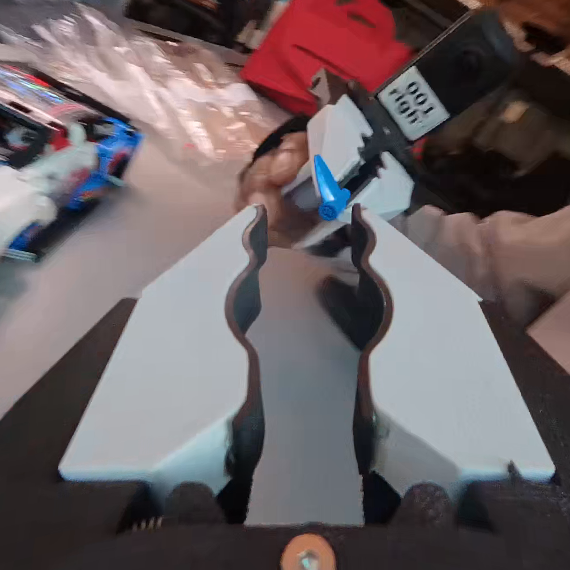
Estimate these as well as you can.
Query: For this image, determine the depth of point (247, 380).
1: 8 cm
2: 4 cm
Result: 1
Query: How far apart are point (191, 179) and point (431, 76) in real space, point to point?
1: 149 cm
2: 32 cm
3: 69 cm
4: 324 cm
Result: 2
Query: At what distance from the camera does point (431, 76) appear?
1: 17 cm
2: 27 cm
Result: 2
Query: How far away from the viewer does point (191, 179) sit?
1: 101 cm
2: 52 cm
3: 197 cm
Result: 2
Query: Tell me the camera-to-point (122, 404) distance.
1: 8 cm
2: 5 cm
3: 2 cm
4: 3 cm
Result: 1
